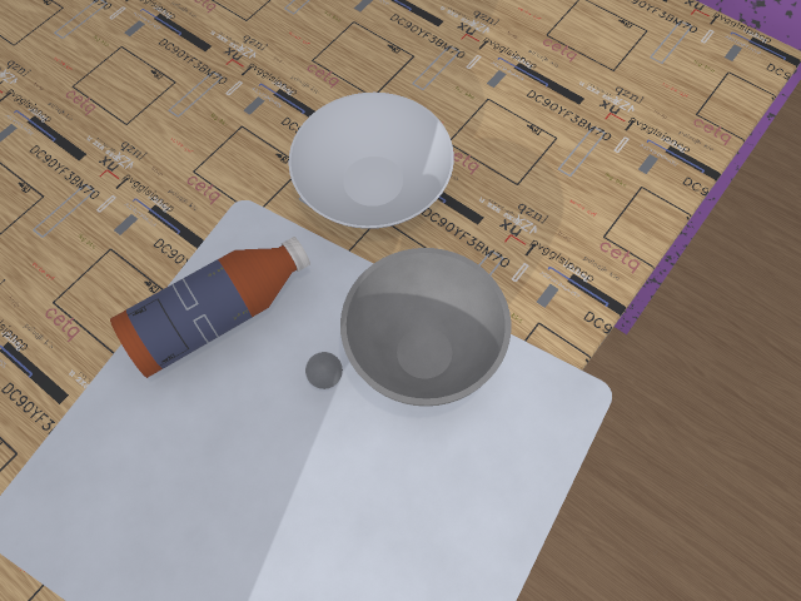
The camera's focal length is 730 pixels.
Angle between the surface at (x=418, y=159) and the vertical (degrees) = 56
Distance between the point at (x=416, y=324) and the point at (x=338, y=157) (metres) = 0.200
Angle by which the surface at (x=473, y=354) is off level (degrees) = 54
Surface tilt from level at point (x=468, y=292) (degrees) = 62
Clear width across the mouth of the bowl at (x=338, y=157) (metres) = 0.154
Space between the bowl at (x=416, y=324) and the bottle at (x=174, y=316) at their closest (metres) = 0.069
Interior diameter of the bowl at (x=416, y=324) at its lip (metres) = 0.128
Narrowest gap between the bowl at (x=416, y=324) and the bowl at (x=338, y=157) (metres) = 0.051
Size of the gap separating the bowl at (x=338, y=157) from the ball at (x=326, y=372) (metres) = 0.118
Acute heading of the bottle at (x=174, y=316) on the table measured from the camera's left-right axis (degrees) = 33
